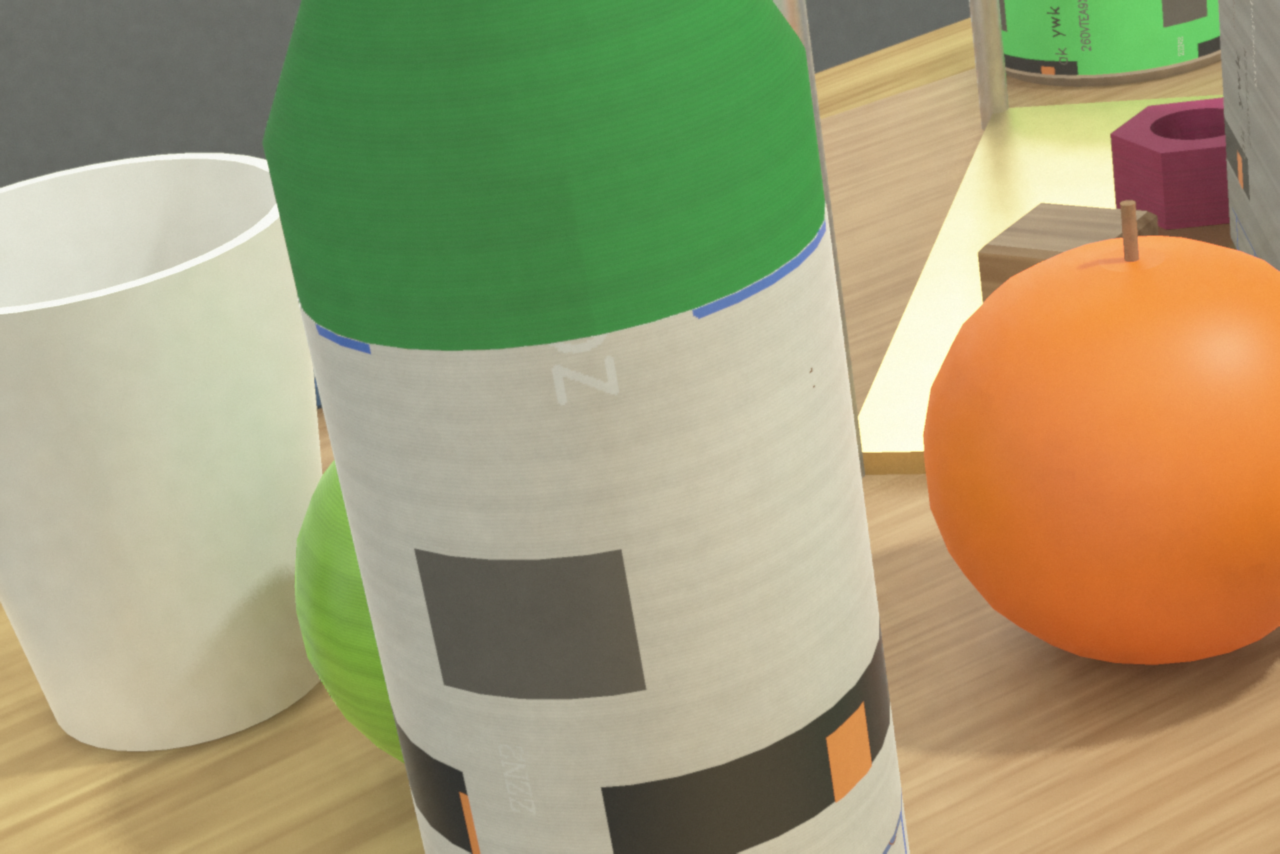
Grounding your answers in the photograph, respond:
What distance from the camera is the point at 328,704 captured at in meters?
0.451

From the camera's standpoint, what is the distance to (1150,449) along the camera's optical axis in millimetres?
376

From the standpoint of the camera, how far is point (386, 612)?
0.302m

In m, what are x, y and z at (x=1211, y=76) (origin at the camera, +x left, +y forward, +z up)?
(-0.172, 0.710, 0.106)

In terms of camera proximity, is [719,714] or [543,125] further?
[719,714]

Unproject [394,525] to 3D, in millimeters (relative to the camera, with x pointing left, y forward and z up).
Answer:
(30, 290, -12)

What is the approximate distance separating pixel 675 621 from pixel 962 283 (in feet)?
1.005

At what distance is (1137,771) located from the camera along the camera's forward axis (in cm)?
38.7

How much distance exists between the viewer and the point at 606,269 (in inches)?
10.49

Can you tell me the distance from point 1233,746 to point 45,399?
0.208 meters

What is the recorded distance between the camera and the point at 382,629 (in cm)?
30.6

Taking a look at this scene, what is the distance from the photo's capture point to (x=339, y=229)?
27.3cm

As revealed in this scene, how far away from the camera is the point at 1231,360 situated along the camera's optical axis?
37.9 centimetres

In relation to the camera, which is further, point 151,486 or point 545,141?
point 151,486

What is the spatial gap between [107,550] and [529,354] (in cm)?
17.2

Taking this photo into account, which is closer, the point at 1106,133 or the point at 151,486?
the point at 151,486

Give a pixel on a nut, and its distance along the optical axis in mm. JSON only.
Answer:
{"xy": [1174, 163], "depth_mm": 580}

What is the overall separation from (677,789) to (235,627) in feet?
0.528
